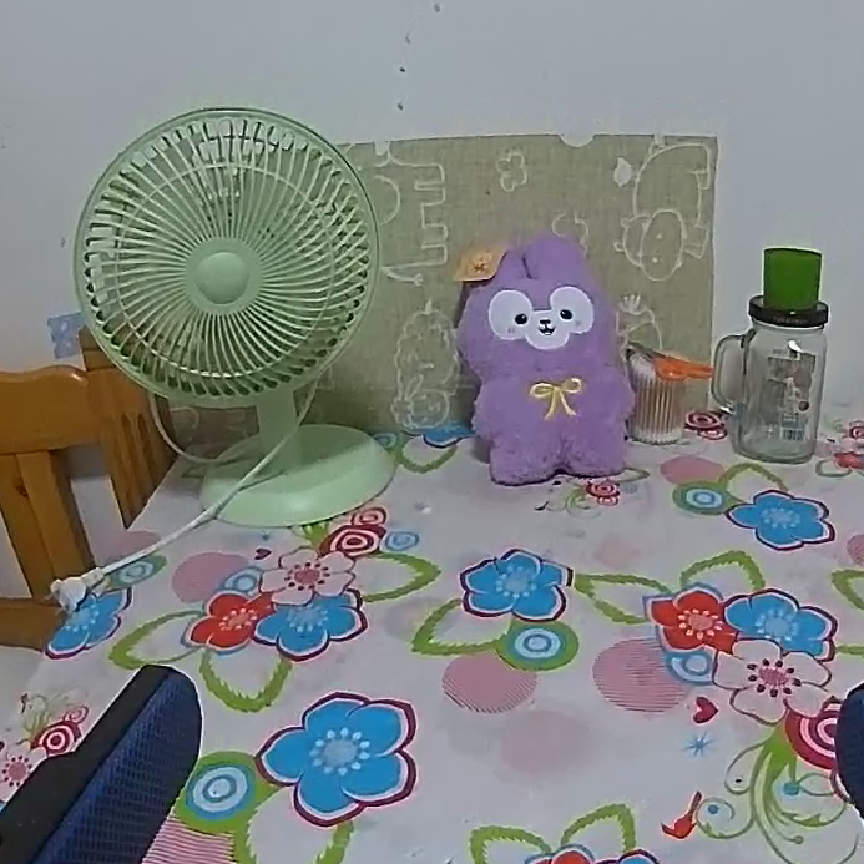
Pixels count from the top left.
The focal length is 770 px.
Input: Putting the green desk fan and the purple plush toy in a lunchbox without changing their sideways order in the image, on which side does the green desk fan end up: right or left?
Output: left
Input: Is the green desk fan closer to the image's left edge than to its right edge?
Output: yes
